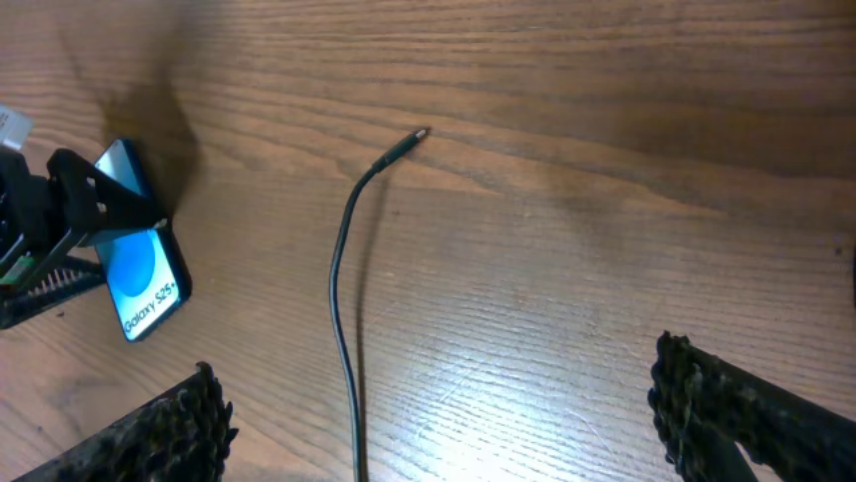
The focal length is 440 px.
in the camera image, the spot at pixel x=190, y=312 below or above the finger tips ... Above
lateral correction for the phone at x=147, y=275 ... Left
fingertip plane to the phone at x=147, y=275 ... 21 centimetres
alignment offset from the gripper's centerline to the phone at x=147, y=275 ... Left by 21 centimetres; down by 9 centimetres
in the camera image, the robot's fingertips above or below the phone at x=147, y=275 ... Below
